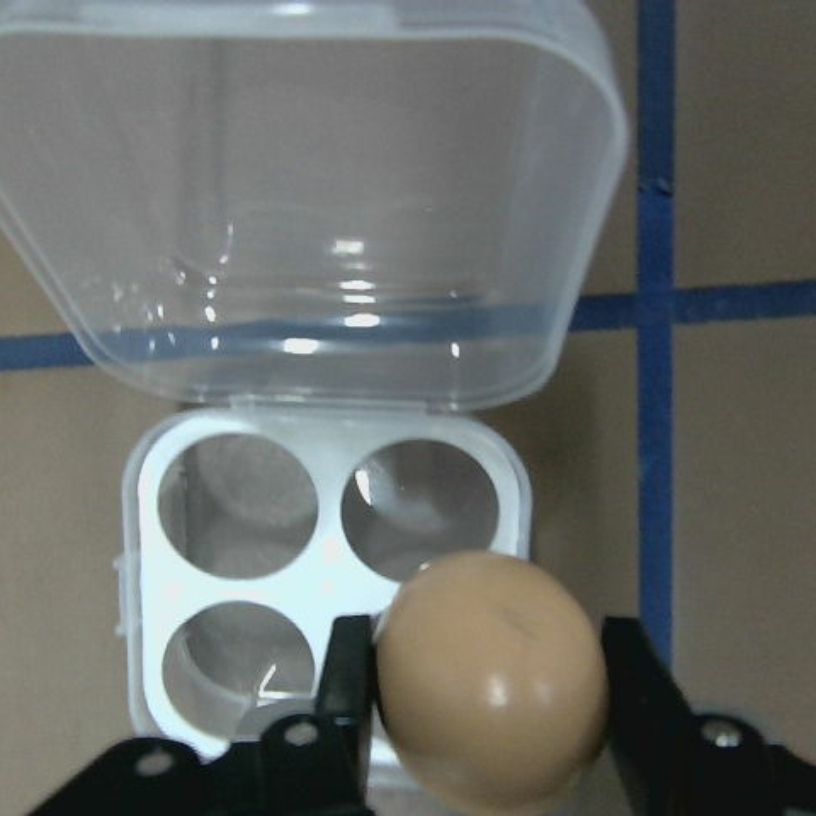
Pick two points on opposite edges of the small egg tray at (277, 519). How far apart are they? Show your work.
Real size ~ 10.3 cm
Edges: (123, 632), (458, 417)
Size in the image = sqrt((458 - 123)**2 + (632 - 417)**2) = 398 px
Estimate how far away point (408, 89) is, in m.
0.210
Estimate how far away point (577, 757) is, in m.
0.126
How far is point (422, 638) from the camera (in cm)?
13.5
